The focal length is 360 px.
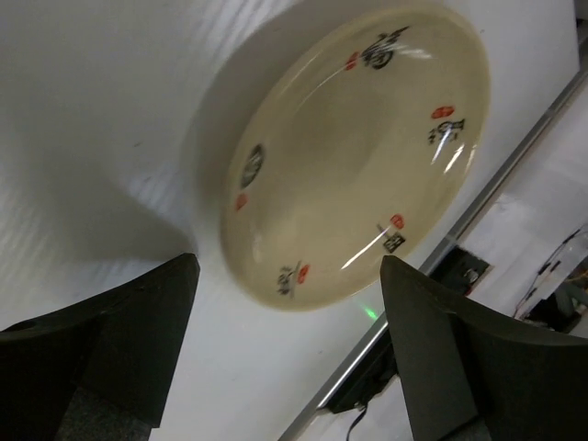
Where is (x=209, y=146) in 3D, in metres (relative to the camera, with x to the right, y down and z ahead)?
(-0.033, -0.025, 0.128)

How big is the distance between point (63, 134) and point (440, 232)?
0.252 meters

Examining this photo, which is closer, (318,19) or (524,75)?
(318,19)

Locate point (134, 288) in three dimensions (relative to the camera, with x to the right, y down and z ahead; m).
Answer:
(-0.048, 0.020, 0.102)

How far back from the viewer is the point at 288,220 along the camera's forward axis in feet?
0.547

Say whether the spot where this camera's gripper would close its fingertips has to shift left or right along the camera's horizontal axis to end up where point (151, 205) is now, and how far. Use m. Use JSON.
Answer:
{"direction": "left", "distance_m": 0.048}

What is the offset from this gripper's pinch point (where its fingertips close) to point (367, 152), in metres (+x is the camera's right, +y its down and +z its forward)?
(0.037, -0.050, 0.024)

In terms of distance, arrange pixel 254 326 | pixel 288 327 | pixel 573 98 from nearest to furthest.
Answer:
pixel 254 326 → pixel 288 327 → pixel 573 98

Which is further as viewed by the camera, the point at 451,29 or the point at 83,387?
the point at 451,29

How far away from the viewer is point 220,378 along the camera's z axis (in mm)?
219

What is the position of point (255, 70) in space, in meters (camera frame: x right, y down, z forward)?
(-0.016, -0.050, 0.122)

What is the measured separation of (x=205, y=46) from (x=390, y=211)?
139 millimetres

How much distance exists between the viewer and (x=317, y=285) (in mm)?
201

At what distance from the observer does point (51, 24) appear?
8.7cm

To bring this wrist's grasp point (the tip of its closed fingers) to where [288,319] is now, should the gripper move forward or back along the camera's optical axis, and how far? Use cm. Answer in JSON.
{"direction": "forward", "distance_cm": 7.5}

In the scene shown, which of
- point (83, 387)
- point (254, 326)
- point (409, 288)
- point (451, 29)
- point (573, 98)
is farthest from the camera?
point (573, 98)

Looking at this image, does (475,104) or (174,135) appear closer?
(174,135)

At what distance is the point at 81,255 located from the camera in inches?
4.89

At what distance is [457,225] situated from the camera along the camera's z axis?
28.7 centimetres

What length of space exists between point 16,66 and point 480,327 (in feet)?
0.407

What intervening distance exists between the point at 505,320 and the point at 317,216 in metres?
0.106

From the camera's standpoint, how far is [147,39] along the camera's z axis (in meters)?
0.100

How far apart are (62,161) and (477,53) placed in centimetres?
16.8

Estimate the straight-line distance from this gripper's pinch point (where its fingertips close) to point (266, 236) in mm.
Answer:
20

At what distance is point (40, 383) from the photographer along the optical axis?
0.061 meters

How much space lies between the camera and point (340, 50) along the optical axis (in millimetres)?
125

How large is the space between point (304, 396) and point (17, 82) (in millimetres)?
298
